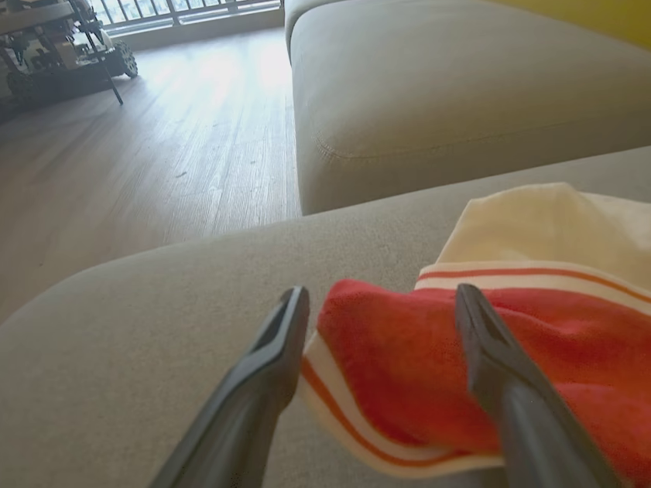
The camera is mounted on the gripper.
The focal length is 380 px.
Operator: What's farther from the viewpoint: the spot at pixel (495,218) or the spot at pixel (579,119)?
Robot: the spot at pixel (579,119)
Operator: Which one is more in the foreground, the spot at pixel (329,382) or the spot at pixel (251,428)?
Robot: the spot at pixel (251,428)
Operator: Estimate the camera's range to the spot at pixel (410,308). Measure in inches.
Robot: 3.9 inches
